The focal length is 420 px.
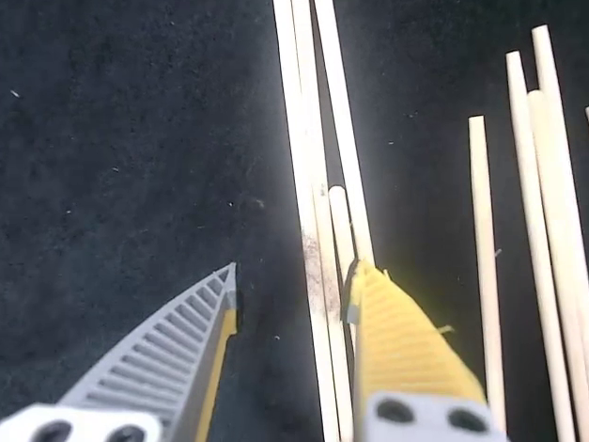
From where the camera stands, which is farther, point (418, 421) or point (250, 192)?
point (250, 192)

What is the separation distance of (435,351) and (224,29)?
0.124 meters

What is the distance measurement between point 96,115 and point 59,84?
0.016m

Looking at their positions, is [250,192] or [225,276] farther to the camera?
[250,192]

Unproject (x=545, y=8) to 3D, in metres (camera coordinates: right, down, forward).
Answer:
(0.091, -0.077, 0.153)

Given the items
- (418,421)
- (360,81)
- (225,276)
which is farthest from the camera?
(360,81)

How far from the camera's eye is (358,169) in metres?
0.157

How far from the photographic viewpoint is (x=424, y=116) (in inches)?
6.17

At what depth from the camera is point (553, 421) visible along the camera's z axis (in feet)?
0.580

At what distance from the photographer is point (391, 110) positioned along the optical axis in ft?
0.512

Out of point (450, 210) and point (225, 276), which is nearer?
point (225, 276)

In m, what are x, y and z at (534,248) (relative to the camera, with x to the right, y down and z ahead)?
(0.092, 0.011, 0.164)

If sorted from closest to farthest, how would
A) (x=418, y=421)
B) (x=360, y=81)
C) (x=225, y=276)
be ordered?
(x=418, y=421) → (x=225, y=276) → (x=360, y=81)

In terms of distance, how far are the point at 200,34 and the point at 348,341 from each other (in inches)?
4.87

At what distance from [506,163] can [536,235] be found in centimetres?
3.0

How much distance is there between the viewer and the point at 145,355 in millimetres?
91

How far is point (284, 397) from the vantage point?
6.67 inches

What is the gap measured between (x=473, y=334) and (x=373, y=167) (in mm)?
78

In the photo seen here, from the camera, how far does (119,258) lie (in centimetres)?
15.9

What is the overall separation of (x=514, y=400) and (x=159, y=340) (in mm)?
151

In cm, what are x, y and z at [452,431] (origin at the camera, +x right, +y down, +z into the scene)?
(2.7, 3.6, 7.2)

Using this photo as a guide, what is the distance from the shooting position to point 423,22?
0.499 ft

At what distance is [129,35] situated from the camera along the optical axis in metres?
0.148
